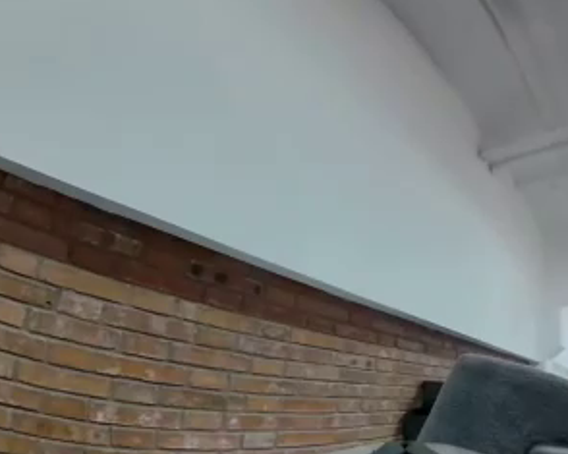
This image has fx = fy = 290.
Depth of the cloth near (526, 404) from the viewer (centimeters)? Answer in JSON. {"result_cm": 10.4}
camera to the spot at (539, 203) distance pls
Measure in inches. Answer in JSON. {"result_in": 93.8}
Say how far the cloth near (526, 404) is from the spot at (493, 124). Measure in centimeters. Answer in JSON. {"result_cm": 265.5}
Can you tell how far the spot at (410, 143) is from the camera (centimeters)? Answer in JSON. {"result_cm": 137.3}
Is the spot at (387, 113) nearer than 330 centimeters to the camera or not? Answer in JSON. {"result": true}
